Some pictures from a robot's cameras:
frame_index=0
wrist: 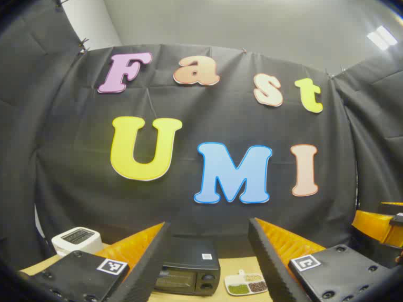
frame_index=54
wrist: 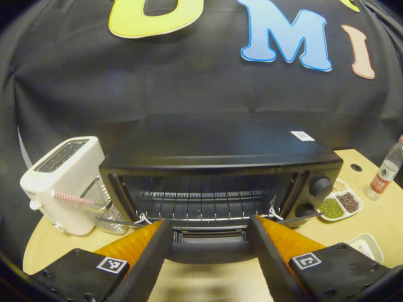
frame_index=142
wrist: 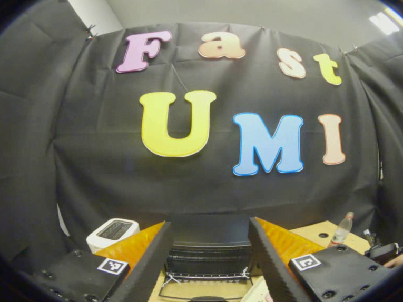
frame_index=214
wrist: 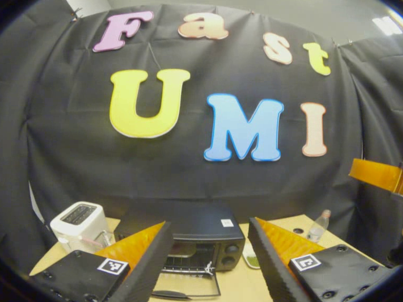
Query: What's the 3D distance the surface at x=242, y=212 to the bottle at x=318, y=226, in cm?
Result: 40 cm.
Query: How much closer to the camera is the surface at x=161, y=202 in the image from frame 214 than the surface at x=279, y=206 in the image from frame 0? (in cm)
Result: 16 cm.
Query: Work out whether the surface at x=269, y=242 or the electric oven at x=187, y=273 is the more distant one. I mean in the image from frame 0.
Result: The electric oven at x=187, y=273.
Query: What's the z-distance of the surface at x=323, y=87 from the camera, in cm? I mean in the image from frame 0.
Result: 61 cm.
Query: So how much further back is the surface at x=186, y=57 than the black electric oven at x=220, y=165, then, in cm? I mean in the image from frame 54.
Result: 21 cm.
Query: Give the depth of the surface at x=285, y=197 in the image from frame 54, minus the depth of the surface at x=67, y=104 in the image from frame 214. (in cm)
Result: -35 cm.
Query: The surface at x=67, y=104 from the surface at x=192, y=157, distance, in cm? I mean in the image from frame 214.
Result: 67 cm.
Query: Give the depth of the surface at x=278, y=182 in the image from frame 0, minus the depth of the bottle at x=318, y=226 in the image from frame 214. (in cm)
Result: 34 cm.
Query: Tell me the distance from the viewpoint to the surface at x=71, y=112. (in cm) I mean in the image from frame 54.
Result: 46 cm.
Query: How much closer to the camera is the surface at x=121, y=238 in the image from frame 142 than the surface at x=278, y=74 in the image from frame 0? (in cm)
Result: 29 cm.
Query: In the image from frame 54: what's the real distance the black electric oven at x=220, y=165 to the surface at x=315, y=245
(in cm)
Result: 14 cm.
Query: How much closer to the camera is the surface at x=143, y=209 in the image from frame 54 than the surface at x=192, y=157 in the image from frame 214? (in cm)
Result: 42 cm.
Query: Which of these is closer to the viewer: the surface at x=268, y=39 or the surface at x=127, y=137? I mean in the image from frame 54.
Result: The surface at x=127, y=137.
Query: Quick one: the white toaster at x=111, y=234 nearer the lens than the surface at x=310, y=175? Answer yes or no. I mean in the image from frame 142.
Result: Yes.
